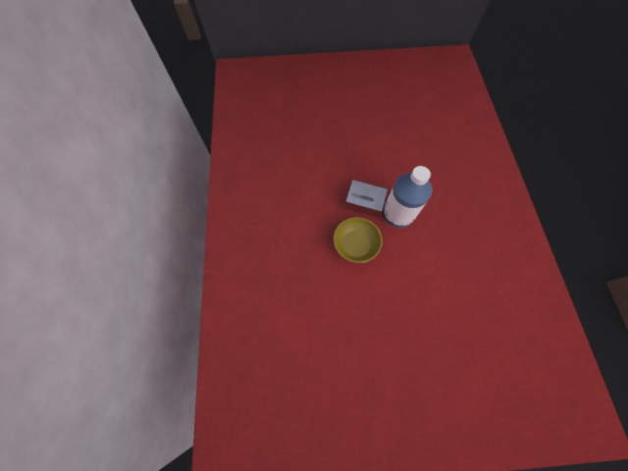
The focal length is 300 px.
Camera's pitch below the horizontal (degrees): 68
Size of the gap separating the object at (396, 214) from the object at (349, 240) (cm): 4
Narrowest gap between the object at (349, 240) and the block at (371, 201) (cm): 3
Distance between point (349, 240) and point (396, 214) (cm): 11
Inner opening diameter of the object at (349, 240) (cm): 9
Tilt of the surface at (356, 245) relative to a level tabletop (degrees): 0
